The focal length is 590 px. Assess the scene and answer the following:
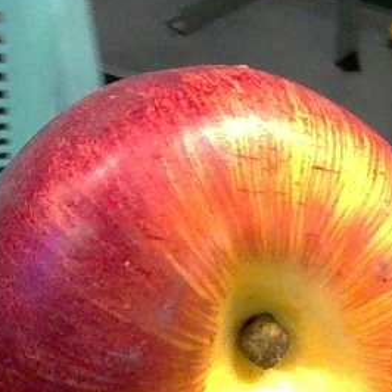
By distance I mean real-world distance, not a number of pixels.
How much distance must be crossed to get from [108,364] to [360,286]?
0.03 meters

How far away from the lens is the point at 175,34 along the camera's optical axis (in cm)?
106.6

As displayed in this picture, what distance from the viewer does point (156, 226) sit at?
70 millimetres

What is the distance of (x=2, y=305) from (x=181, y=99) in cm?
3.5

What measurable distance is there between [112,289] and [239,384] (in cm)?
2.2

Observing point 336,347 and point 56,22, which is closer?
point 336,347

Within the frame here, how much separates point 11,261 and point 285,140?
0.124 feet

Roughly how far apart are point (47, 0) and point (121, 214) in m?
0.26

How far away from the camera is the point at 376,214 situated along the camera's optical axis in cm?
8.0

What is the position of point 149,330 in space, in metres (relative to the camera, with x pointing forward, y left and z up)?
(0.069, 0.005, -0.016)

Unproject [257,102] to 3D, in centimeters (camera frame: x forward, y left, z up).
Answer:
(7.9, -0.8, 1.3)

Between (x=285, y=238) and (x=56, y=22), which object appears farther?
(x=56, y=22)

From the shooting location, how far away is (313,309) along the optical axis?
0.261 ft

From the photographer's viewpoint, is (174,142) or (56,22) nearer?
(174,142)

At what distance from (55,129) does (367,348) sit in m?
0.05

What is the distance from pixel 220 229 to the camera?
2.86 inches

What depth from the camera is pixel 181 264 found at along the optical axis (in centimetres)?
7.1

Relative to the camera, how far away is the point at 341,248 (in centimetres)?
7.8

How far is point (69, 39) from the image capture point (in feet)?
0.91

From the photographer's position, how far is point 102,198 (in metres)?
0.07

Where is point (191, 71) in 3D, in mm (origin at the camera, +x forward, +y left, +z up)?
(84, 1, 18)
